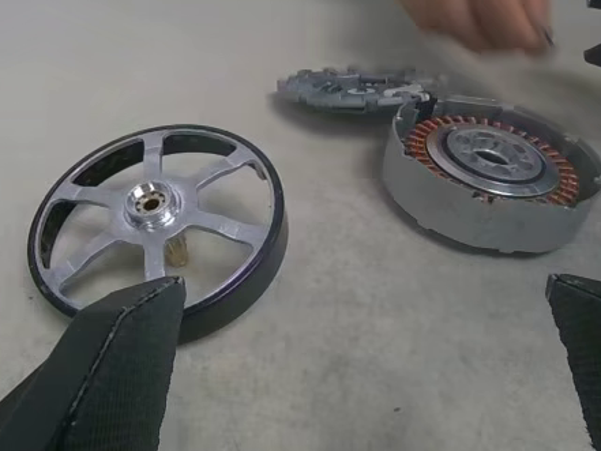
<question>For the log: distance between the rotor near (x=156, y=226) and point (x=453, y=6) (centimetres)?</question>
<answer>Somewhere around 19.2 centimetres.</answer>
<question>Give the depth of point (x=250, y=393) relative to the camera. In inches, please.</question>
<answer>That's 6.0 inches.</answer>
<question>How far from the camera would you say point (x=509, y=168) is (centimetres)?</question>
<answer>Approximately 21.7 centimetres.</answer>
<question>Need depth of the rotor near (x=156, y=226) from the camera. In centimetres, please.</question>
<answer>Looks like 16.7 centimetres.</answer>
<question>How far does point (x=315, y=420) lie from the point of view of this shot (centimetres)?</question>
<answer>It's 14.9 centimetres away.</answer>
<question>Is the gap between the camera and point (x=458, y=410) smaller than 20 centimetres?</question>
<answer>Yes</answer>
